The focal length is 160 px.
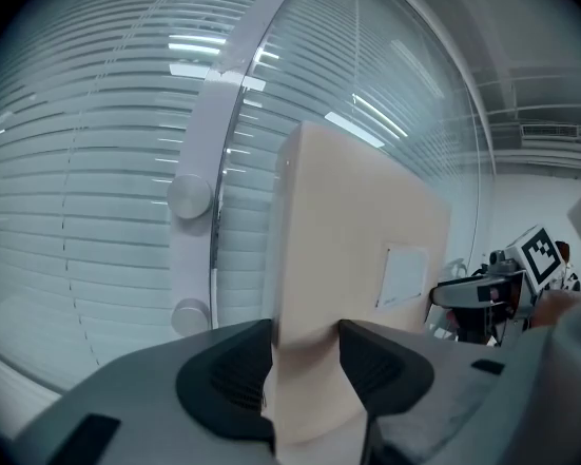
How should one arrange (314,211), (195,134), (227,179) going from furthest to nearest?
(227,179) > (195,134) > (314,211)

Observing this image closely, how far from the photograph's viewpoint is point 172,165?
0.12 meters

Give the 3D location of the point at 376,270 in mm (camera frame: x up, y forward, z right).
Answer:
(-26, 97, 59)

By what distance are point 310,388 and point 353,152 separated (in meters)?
0.17

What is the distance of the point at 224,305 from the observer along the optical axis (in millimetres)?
161

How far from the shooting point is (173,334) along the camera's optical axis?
0.14 meters

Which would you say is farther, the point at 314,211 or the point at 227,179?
the point at 227,179

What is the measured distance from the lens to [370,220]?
0.308 feet

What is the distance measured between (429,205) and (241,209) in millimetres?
177

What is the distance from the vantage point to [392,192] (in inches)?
3.79

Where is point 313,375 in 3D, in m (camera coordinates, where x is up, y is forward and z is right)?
(-0.107, 0.092, 0.015)

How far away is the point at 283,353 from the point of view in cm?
8.5

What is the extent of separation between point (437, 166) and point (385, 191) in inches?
15.16

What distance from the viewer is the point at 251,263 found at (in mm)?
168

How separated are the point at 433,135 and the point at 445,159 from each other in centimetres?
9.2

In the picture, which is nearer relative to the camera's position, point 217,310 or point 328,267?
point 328,267

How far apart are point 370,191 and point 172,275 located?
16.0 cm

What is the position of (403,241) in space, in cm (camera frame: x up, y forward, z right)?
(-0.6, 10.2, 8.4)

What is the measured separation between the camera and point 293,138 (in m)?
0.09

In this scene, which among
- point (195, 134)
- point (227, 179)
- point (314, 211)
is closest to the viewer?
point (314, 211)

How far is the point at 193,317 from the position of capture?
0.371 feet

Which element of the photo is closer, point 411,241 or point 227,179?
point 411,241

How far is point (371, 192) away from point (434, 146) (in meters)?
0.41
